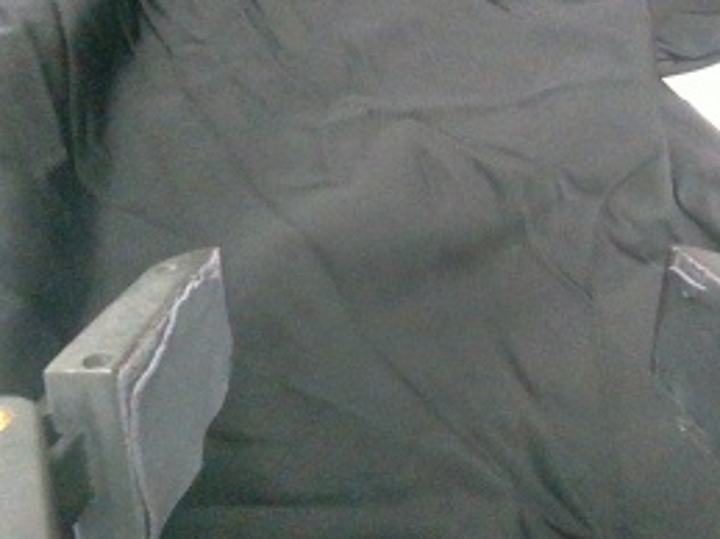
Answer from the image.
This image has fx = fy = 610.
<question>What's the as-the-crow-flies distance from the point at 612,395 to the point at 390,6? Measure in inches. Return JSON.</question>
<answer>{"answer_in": 4.8}</answer>
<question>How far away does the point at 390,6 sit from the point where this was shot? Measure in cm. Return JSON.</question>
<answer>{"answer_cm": 17.2}</answer>
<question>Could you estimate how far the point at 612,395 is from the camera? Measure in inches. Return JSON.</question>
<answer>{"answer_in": 5.5}</answer>
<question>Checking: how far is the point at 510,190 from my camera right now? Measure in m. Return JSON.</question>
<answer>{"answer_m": 0.156}</answer>
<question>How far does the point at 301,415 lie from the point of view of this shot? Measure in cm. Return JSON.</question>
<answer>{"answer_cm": 12.4}</answer>
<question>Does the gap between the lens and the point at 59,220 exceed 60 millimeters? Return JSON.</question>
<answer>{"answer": true}</answer>
